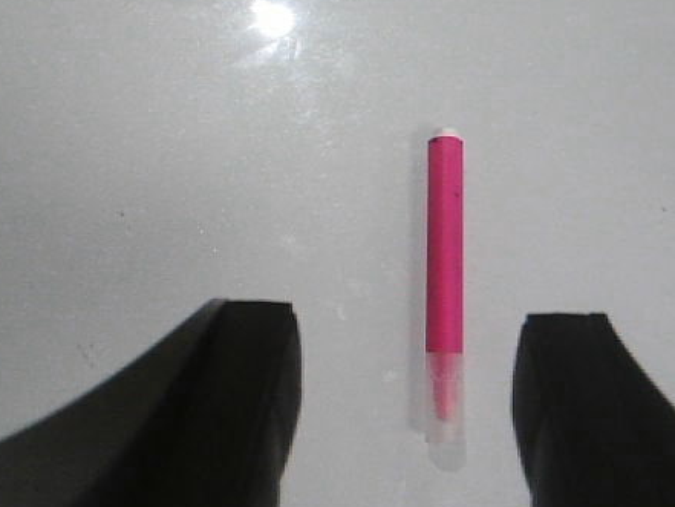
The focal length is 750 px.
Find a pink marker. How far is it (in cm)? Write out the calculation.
Pixel: (443, 328)
Opposite edges: (444, 129), (444, 440)
Size in pixels = 440 - 129 = 311 px
Physical size: about 13.1 cm
Distance = focal length * physical size / size in pixels = 750 * 13.1 / 311 = 31.6 cm
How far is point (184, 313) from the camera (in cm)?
31.5
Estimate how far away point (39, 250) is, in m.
0.318
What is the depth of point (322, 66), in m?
0.346
